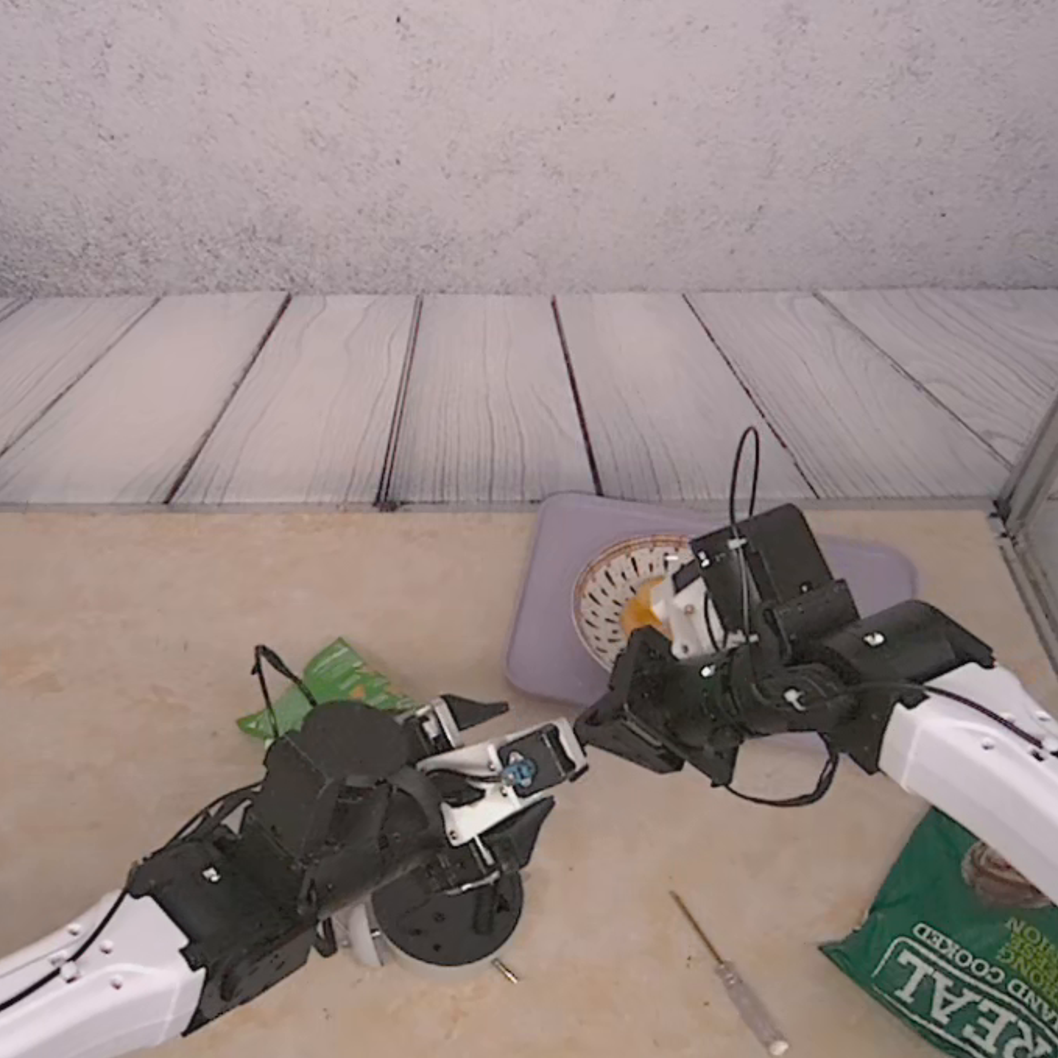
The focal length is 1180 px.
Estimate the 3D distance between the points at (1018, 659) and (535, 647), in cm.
46.1
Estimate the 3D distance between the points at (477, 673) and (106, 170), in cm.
54.6
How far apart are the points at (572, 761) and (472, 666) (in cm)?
44.6
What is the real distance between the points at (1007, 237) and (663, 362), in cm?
31.1
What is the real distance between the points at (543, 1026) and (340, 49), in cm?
76.6
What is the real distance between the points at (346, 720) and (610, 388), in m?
0.656
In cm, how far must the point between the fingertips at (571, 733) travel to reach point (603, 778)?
4.6
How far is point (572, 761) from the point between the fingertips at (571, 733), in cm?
17.0
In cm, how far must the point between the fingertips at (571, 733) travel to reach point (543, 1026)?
24.2
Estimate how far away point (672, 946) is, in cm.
92.3
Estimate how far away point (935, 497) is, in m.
1.265
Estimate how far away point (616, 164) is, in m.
0.987
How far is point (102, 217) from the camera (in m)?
1.024
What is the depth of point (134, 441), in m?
1.208
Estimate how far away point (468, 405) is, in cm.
117.1
